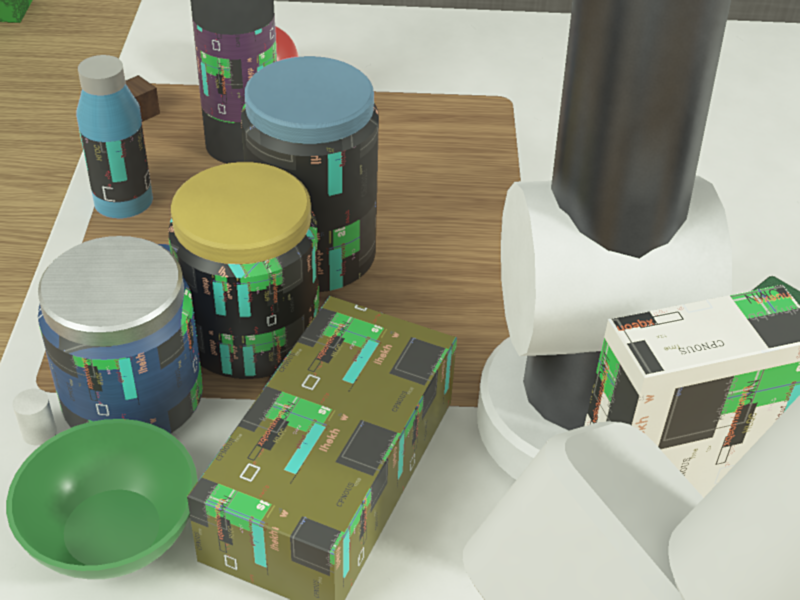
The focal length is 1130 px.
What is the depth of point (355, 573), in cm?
60.8
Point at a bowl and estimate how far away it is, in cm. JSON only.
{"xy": [101, 498], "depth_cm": 64.4}
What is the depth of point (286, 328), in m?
0.693
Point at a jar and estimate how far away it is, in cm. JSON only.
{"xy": [322, 151], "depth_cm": 69.3}
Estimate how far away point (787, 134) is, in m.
0.937
